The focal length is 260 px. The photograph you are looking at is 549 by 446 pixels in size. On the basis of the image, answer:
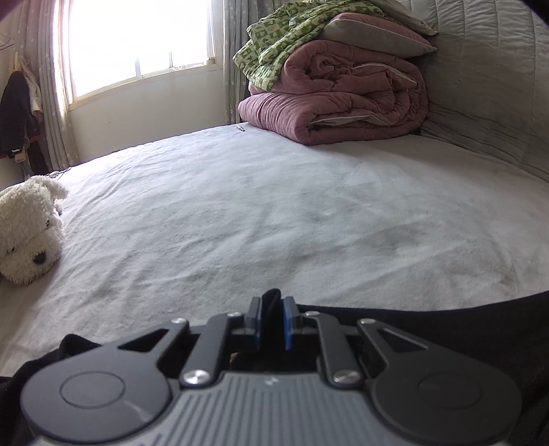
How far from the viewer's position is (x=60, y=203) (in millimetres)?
463

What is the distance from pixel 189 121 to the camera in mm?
1908

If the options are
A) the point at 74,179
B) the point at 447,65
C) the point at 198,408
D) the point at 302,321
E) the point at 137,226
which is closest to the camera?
the point at 198,408

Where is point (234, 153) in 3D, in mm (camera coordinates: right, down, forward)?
(-87, -210, 585)

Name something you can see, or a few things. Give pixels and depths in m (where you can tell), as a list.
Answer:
- grey bed sheet (275,206): 0.313 m
- black garment (446,329): 0.125 m
- folded maroon quilt (343,103): 0.591 m
- green blanket (288,38): 0.565 m
- white plush dog (29,230)

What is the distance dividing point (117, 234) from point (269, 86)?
56.7cm

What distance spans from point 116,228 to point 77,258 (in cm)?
7.2

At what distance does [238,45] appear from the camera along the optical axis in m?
1.579

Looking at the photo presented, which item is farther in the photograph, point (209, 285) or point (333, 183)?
point (333, 183)

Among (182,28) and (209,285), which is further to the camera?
(182,28)

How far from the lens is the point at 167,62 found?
172.3 centimetres

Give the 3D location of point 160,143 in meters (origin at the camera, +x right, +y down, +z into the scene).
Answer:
(-0.472, -0.421, 0.969)

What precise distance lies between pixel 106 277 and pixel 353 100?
68.6 cm

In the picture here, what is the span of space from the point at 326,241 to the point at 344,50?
24.95 inches

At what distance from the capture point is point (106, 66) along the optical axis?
4.978 feet

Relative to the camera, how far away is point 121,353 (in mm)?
64

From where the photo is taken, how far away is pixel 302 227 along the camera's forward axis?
26.4cm

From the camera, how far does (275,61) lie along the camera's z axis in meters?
0.595
